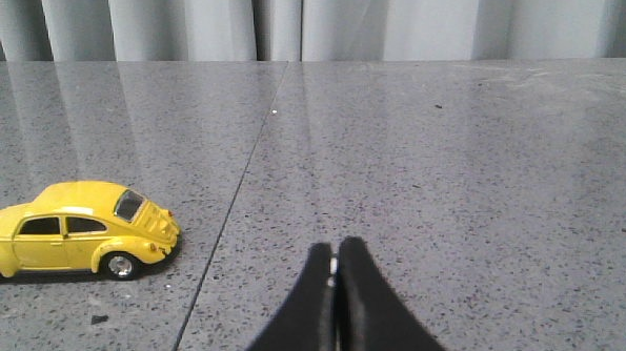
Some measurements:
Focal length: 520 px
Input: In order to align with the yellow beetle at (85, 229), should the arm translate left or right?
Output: Left.
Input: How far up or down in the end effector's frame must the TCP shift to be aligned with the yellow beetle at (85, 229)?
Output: Down: 6.4 cm.
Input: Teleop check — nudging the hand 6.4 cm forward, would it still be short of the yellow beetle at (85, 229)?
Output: Yes.
